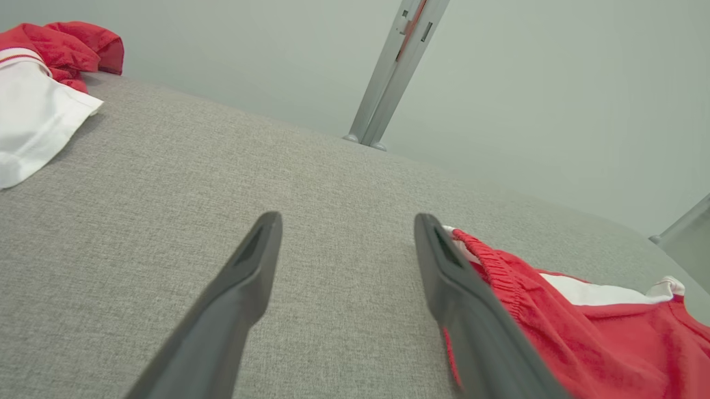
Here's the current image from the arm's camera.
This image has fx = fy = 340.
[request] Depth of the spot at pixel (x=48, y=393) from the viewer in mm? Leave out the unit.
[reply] 133
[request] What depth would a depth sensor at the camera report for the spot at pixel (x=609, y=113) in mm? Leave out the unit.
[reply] 774
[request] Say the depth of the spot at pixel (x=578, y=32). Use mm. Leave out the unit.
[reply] 660
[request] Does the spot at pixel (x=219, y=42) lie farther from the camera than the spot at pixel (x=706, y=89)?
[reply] No.
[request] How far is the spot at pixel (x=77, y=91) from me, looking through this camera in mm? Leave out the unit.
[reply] 266
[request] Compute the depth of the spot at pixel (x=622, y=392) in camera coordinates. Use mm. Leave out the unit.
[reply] 239
